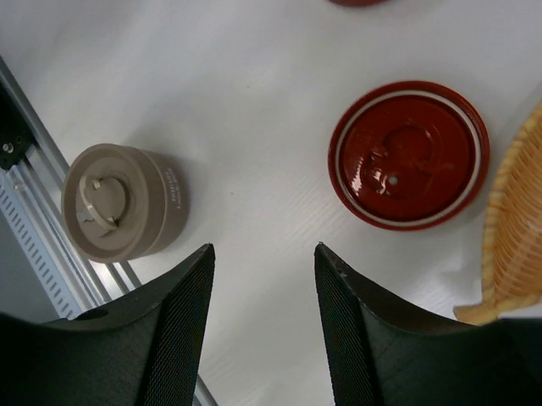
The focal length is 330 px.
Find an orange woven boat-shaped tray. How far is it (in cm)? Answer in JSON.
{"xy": [512, 228], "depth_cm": 22.1}
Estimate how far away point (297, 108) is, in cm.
30.5
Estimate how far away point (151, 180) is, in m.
0.302
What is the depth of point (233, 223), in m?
0.331
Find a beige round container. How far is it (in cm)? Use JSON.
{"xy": [123, 209], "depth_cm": 30.6}
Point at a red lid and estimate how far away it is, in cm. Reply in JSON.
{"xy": [409, 156], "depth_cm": 26.4}
